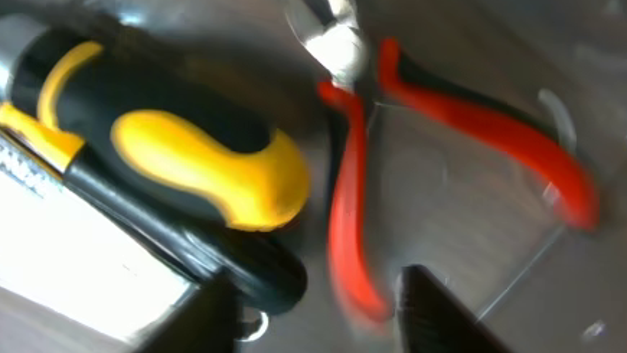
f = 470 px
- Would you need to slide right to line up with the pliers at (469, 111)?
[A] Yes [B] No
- [A] Yes
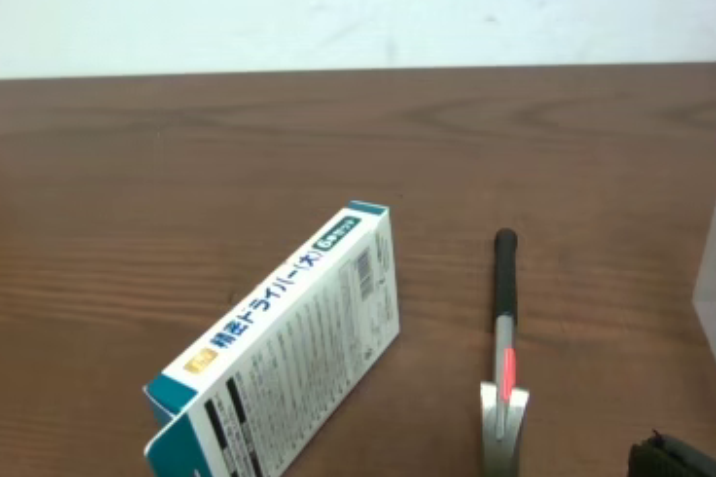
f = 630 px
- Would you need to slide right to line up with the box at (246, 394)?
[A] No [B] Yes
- [A] No
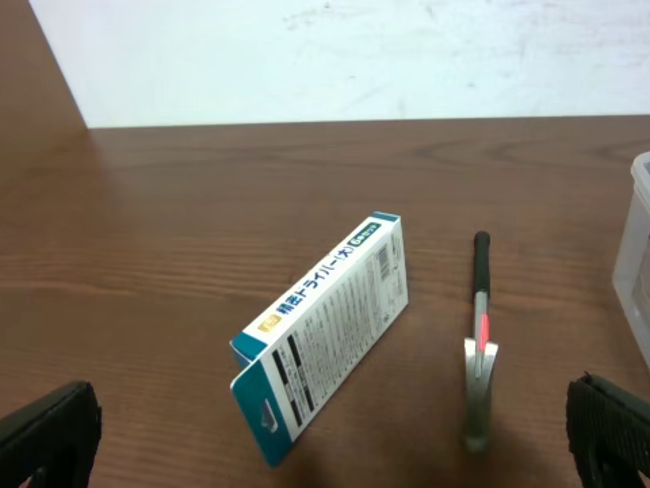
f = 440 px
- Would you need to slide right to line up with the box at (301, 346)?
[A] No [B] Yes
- [A] No
